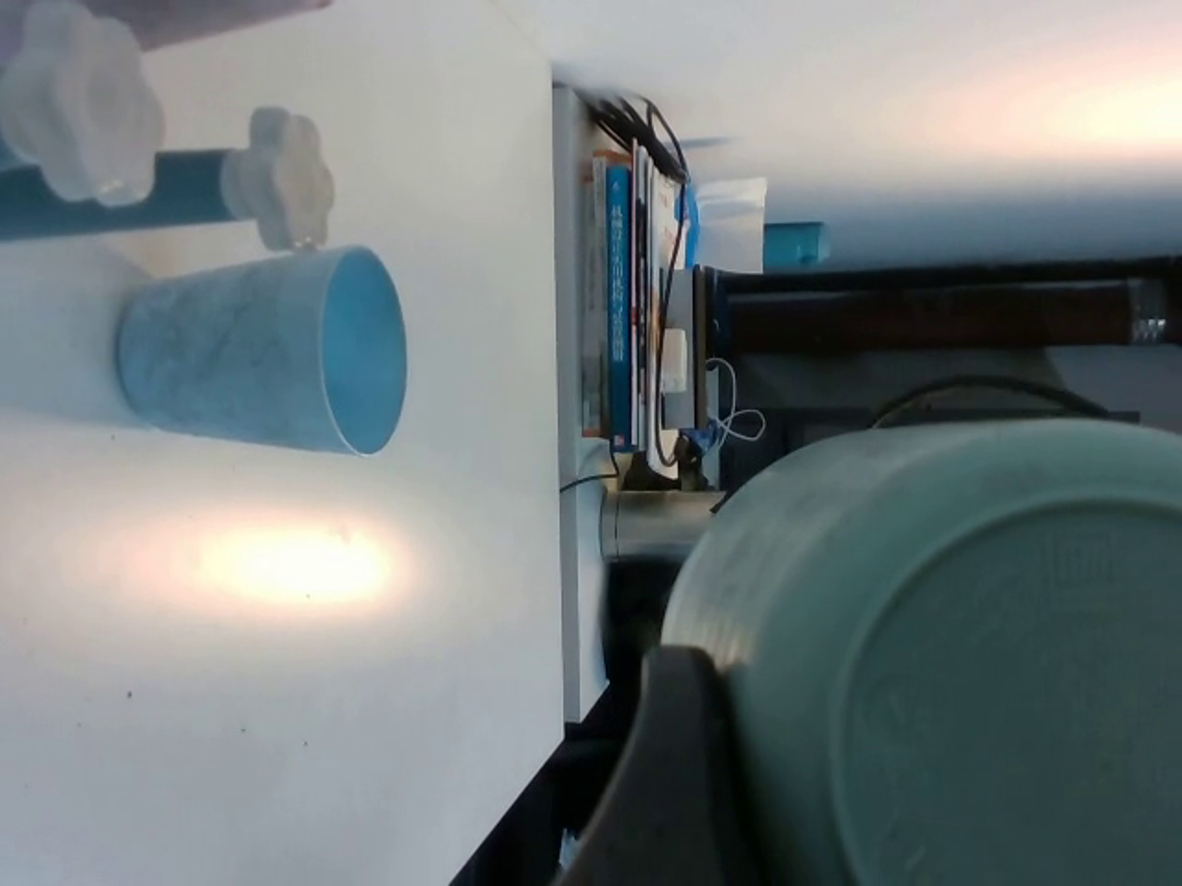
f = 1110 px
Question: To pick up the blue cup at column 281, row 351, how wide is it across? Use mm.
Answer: roughly 67 millimetres

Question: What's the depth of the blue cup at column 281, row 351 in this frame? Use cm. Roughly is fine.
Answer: roughly 40 centimetres

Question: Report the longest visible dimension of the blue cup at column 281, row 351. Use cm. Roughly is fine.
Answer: roughly 11 centimetres

